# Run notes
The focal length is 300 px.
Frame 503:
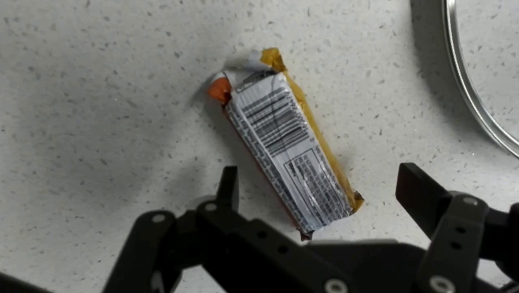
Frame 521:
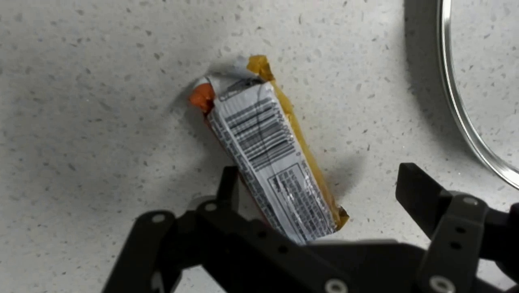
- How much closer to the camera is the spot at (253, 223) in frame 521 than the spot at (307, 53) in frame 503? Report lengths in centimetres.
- 7.1 cm.
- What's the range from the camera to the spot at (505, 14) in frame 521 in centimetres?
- 15.7 cm.
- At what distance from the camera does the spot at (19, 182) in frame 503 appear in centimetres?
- 19.9 cm.
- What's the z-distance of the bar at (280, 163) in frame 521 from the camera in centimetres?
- 15.5 cm.
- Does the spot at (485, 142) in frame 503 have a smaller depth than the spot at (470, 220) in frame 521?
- No.
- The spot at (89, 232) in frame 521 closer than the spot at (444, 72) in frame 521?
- No.
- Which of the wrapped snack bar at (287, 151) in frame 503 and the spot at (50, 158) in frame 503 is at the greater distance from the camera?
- The spot at (50, 158) in frame 503.
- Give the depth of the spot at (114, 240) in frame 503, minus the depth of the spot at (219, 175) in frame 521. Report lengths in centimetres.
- 3.1 cm.
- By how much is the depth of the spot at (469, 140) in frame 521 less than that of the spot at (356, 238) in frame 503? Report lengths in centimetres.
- 5.1 cm.
